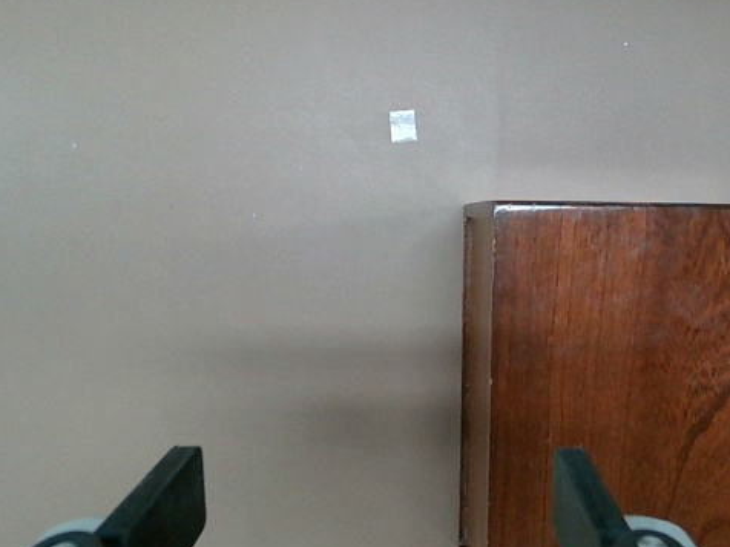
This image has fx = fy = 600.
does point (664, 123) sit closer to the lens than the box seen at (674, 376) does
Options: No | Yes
No
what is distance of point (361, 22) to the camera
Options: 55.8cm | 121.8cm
55.8cm
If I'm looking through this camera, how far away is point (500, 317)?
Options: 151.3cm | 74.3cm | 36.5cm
36.5cm
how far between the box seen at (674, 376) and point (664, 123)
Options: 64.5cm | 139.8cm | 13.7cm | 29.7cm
29.7cm
